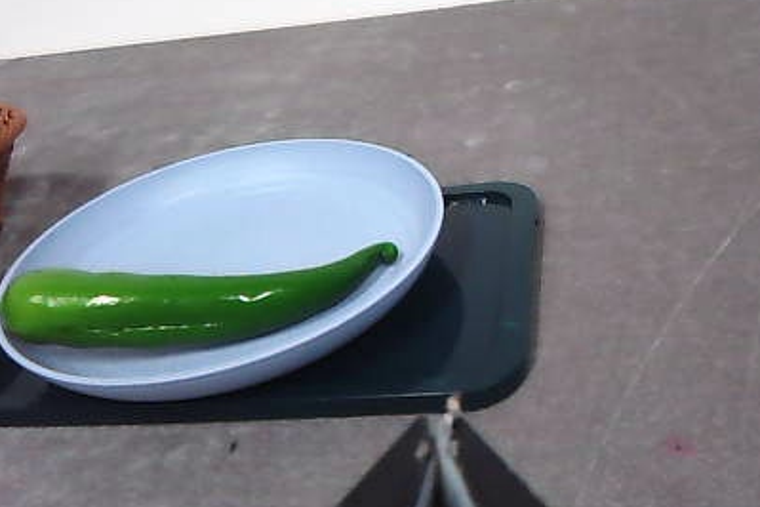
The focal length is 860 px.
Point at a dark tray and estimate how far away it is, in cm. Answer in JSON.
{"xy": [458, 334], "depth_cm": 35.1}
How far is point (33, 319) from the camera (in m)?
0.339
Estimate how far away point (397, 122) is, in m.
0.548
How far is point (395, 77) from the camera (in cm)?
61.4
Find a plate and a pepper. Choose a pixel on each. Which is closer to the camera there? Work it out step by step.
Plate: at (290, 204), depth ≈ 45.0 cm
Pepper: at (48, 305), depth ≈ 33.9 cm
Comparison: 33.9 < 45.0
Answer: pepper
